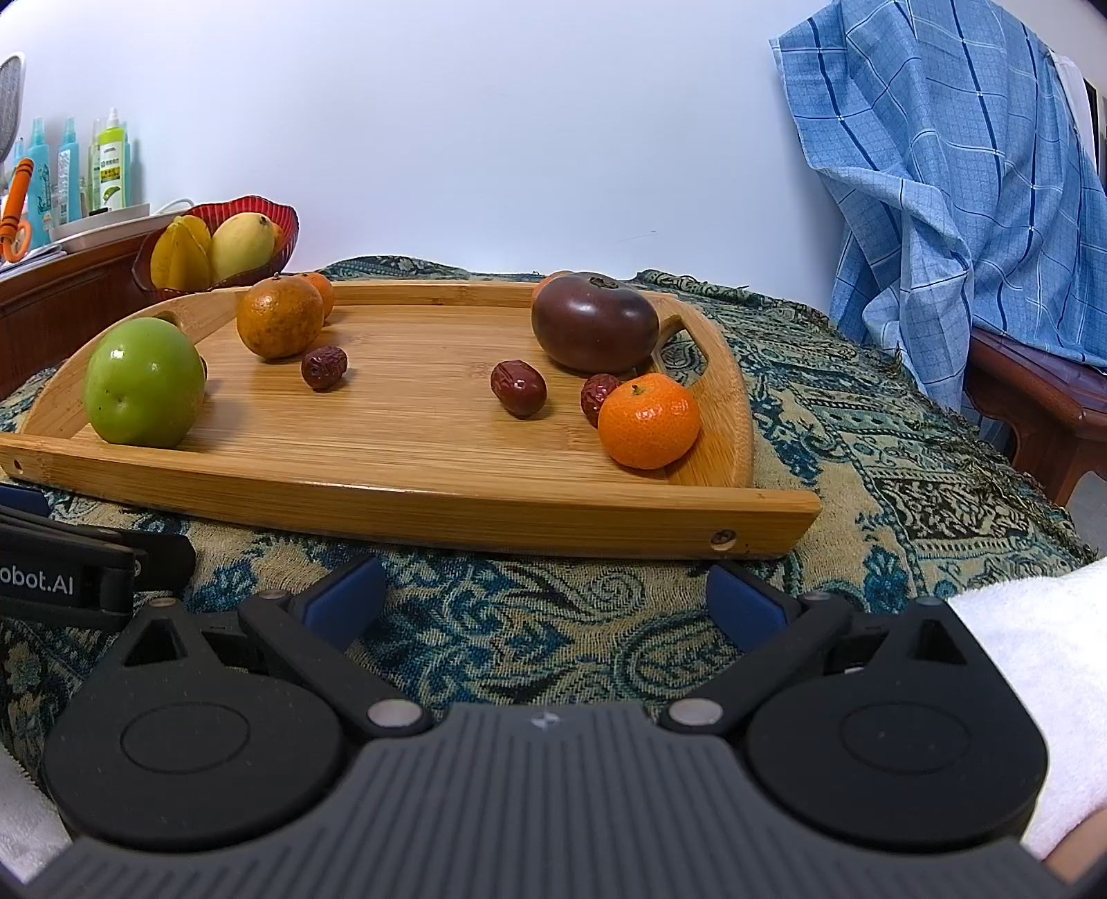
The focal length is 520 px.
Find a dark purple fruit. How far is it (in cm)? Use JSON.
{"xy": [517, 385], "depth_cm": 20.9}
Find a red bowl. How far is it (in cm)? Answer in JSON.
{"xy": [282, 254], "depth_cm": 50.2}
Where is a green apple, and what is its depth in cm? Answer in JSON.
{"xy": [144, 375], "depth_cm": 15.0}
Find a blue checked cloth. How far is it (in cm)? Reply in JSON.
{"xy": [932, 113], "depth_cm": 40.3}
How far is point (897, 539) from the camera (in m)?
0.167
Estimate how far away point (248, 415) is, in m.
0.210
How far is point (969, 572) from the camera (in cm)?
15.2
